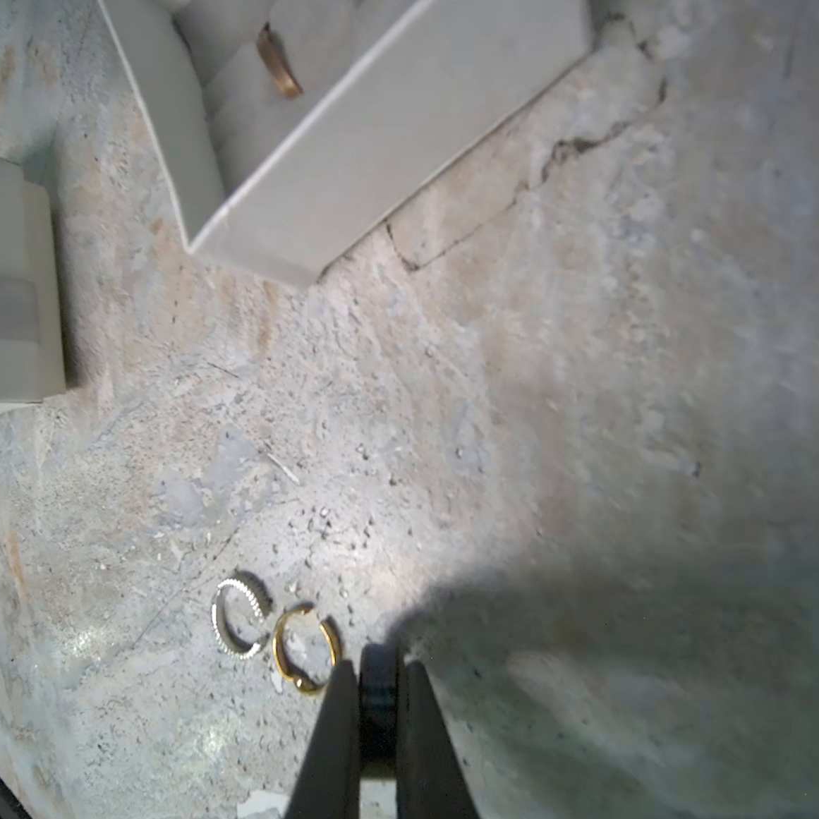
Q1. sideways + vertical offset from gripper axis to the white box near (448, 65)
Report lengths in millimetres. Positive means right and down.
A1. [11, -100]

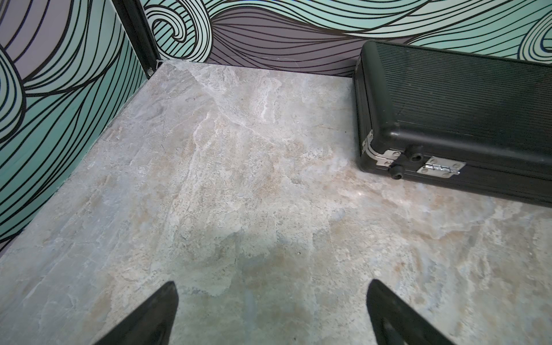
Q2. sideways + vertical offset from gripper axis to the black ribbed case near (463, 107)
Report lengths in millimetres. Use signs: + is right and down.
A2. [203, -56]

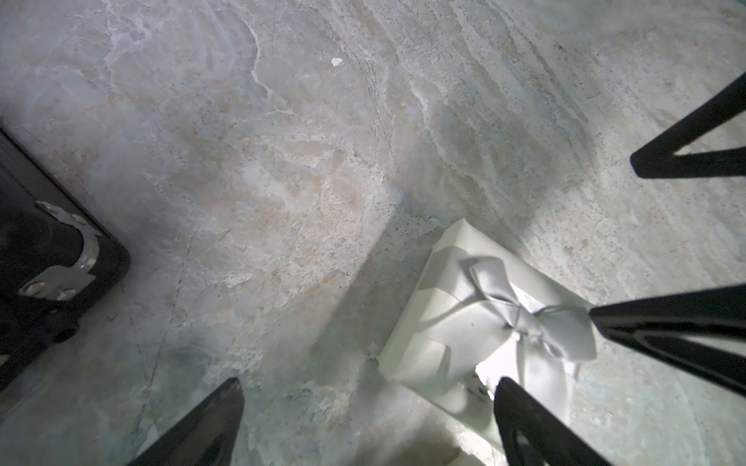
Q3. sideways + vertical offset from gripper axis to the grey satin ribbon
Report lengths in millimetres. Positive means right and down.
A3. [74, -10]

